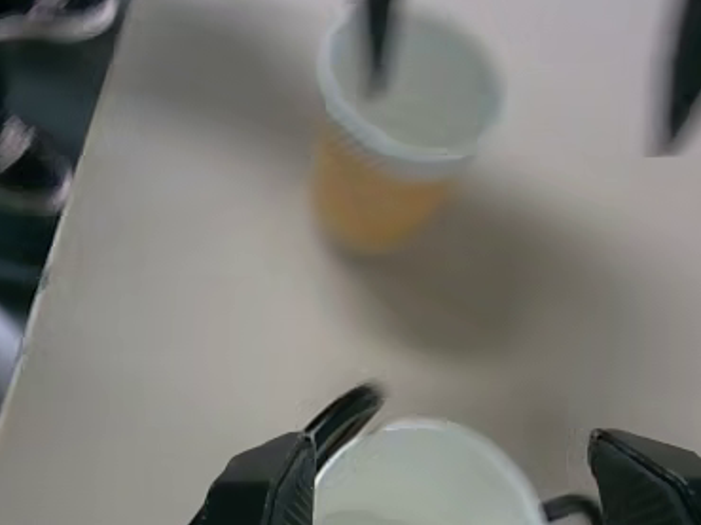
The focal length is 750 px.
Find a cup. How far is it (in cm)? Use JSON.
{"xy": [444, 78], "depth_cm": 30.9}
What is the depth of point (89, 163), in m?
0.326
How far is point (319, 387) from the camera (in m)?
0.318
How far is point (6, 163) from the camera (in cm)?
104.1
